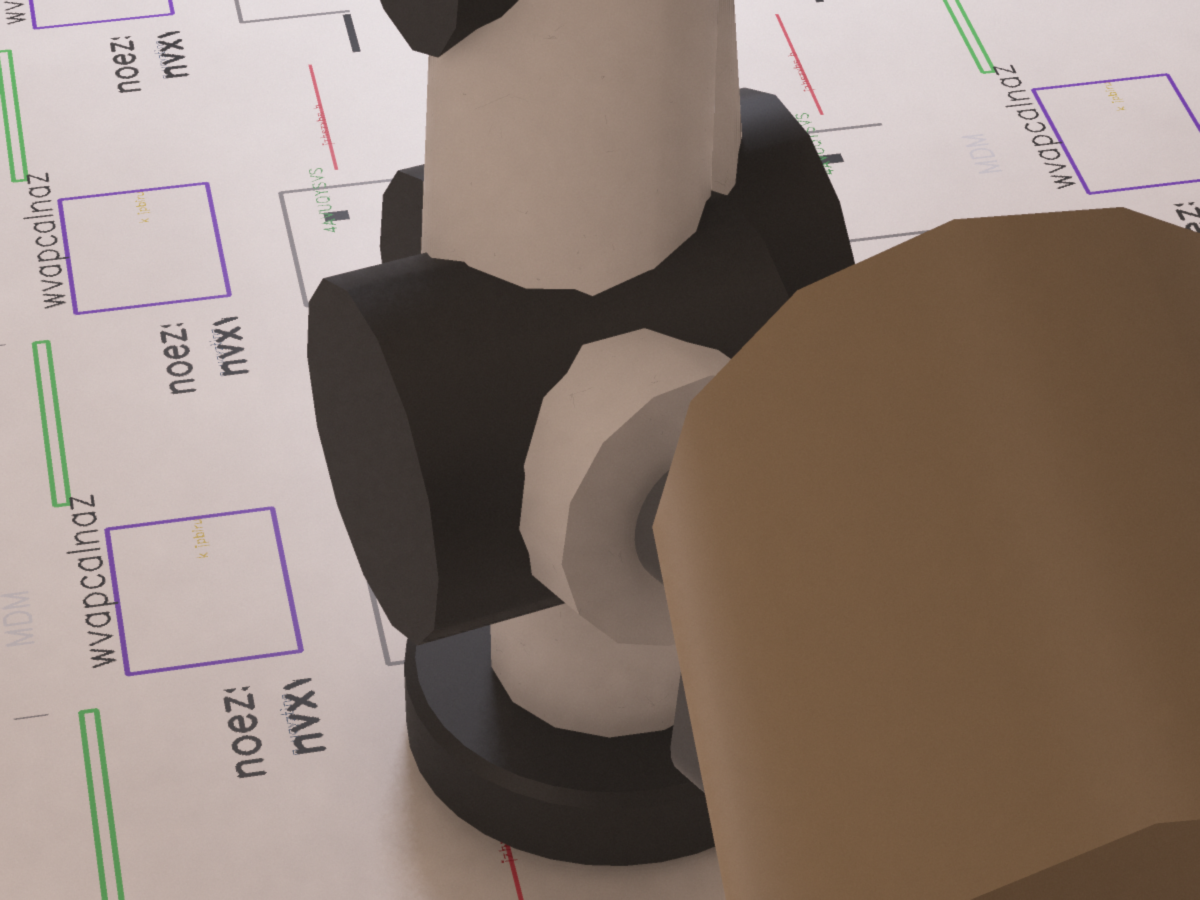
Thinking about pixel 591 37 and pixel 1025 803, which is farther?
pixel 591 37

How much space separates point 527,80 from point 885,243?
47.2 centimetres

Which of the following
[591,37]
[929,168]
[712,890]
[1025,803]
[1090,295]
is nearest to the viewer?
[1025,803]

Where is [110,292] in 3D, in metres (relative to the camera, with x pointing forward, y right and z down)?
(1.375, -0.199, -0.064)

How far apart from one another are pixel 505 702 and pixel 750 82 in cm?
44.0

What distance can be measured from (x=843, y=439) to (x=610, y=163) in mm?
502

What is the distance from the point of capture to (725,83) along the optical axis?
1.011m

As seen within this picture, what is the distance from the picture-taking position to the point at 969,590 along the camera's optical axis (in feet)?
1.412

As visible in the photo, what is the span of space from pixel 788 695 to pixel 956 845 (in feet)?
0.155

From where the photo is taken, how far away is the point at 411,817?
1.152 meters

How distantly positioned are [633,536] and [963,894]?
54.2cm

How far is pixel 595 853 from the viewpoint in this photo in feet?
3.696

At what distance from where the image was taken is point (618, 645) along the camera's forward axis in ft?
3.629

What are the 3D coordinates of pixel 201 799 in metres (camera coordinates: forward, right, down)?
(1.158, -0.136, 0.120)

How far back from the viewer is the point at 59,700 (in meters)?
1.194

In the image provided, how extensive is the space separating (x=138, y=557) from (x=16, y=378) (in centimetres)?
12.0

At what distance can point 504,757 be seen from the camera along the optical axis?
1.125 meters

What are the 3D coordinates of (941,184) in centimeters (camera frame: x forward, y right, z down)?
(143.6, 14.5, -11.3)

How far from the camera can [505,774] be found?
44.11 inches

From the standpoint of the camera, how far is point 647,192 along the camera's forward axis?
0.960 m

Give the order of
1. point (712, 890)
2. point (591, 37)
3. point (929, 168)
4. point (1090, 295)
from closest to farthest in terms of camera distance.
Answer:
point (1090, 295) < point (591, 37) < point (712, 890) < point (929, 168)

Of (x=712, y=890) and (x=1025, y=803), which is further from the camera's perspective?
(x=712, y=890)

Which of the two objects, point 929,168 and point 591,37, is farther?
point 929,168
